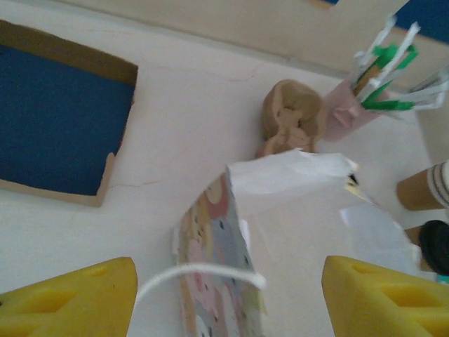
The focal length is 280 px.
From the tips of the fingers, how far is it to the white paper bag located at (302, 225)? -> That's about 412 millimeters.
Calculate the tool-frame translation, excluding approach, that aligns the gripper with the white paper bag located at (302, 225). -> The gripper should go 130 millimeters right and 224 millimeters down.
